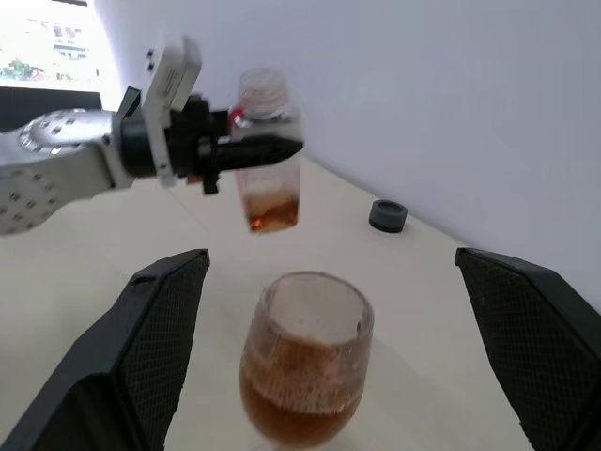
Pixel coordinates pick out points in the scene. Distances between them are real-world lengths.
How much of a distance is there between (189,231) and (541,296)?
0.517 metres

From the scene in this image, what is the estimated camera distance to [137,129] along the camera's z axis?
0.899 ft

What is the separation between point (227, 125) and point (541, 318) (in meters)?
0.263

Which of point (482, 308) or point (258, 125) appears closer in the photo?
point (482, 308)

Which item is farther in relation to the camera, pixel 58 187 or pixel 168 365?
pixel 58 187

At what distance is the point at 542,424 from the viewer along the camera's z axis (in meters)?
0.069

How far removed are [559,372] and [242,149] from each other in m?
0.251

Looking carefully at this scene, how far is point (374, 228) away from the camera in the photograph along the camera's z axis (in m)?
0.637

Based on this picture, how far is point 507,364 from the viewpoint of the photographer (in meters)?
0.079

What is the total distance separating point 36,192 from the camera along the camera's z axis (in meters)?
0.265

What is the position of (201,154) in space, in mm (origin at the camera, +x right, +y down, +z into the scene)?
(-73, -55, 280)

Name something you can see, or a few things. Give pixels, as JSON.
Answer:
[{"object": "bottle", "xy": [270, 193]}]

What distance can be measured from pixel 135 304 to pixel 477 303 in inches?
3.14

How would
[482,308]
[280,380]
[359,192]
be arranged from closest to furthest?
1. [482,308]
2. [280,380]
3. [359,192]

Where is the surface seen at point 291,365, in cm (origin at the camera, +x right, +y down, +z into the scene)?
(-0.3, 7.0, 18.5)

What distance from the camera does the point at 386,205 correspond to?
2.163ft

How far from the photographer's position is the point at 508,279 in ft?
0.260

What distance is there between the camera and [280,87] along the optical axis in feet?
0.958
